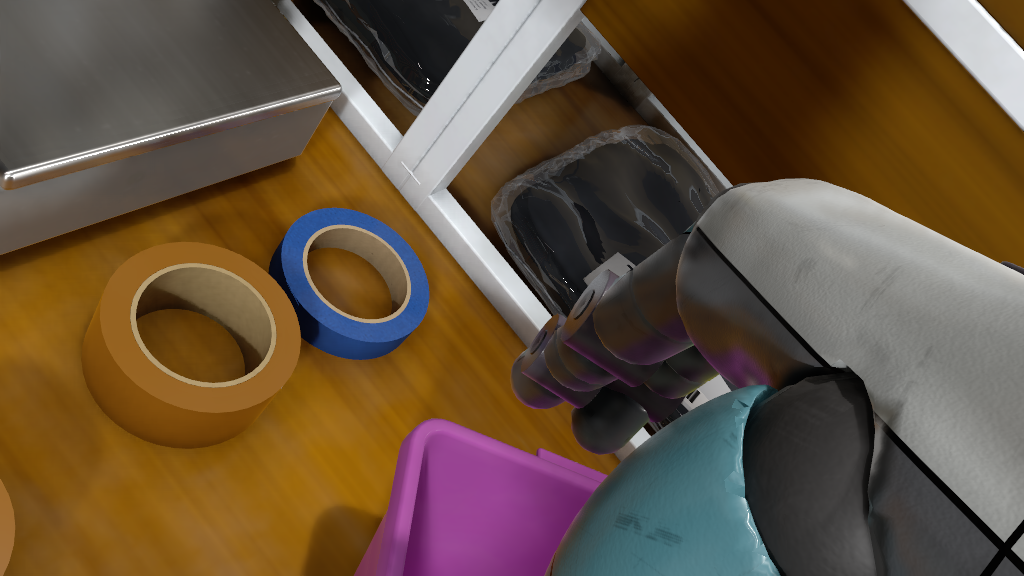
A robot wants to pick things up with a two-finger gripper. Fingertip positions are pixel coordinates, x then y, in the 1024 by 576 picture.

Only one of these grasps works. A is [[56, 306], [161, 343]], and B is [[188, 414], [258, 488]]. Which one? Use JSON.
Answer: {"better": "A", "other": "finger_hits_object"}

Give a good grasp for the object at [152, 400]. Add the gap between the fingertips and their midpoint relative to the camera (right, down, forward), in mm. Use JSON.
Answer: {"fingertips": [[63, 314], [155, 337]], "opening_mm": 49, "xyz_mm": [-228, 22, 486]}

